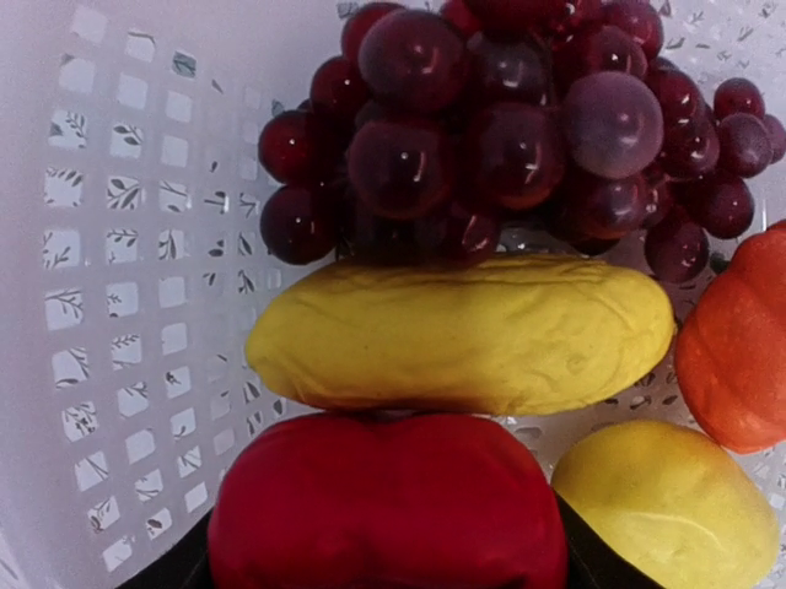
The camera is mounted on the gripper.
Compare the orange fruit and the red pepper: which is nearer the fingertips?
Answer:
The red pepper.
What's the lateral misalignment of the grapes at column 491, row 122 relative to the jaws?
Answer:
Right 18 mm.
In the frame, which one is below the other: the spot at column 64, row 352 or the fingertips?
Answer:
The fingertips.
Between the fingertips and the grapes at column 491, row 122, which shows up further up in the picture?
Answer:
The grapes at column 491, row 122.
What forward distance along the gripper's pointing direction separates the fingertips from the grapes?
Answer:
13 mm.
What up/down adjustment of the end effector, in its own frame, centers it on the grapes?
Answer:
Up 84 mm.
